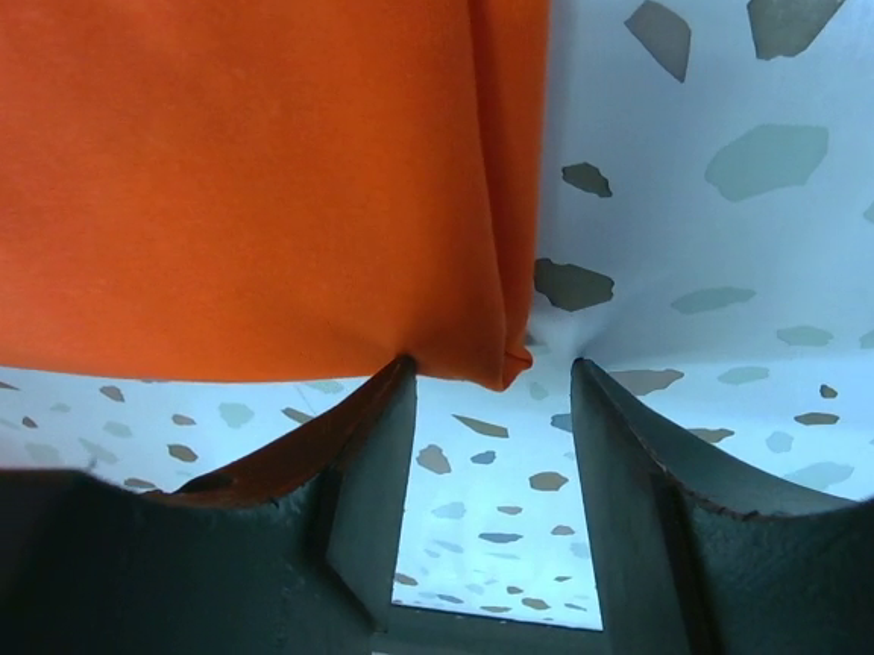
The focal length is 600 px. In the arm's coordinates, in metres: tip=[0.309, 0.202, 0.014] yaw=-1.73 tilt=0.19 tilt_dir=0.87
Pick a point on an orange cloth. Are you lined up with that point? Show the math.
Orange cloth: pixel (270, 131)
Going straight down, the gripper lands at: (492, 372)
Gap right in the picture ≈ -0.037 m
Gap up in the picture ≈ 0.067 m
Picture right, in the arm's axes = (cos(yaw), sin(yaw)) = (cos(-1.73), sin(-1.73)) = (-0.159, -0.987)
Picture up, in the arm's axes = (-sin(yaw), cos(yaw)) = (0.987, -0.159)
Move = gap right · picture right + gap up · picture up = -0.037 · (-0.159, -0.987) + 0.067 · (0.987, -0.159) = (0.072, 0.026) m
New position = tip + move = (0.309, 0.202) + (0.072, 0.026) = (0.381, 0.228) m
Length of the move = √(0.072² + 0.026²) = 0.077 m
Lined up (within 0.02 m)? 0.077 ≥ 0.02, so no
